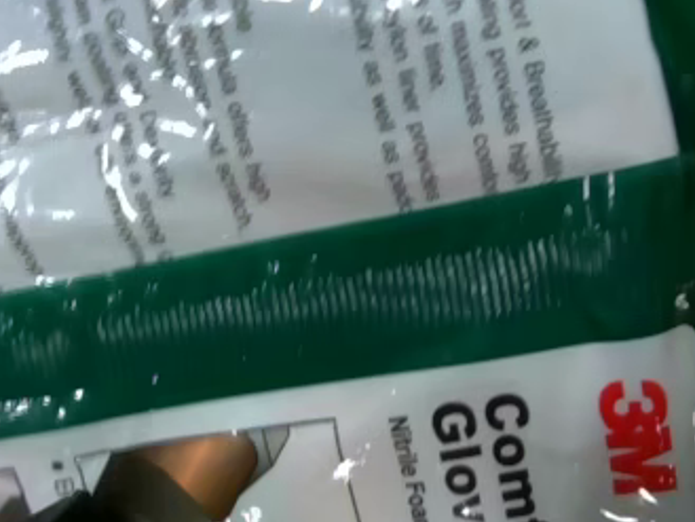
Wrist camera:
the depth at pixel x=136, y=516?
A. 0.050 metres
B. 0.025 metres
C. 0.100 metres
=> C
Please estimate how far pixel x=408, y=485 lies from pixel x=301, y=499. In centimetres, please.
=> 1.5 centimetres.
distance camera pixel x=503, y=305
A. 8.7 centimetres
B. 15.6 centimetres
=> A
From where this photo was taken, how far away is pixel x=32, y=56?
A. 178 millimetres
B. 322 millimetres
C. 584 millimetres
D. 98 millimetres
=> D
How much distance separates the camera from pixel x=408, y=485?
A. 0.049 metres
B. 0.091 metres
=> B
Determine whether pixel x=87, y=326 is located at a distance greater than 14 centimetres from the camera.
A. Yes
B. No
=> B
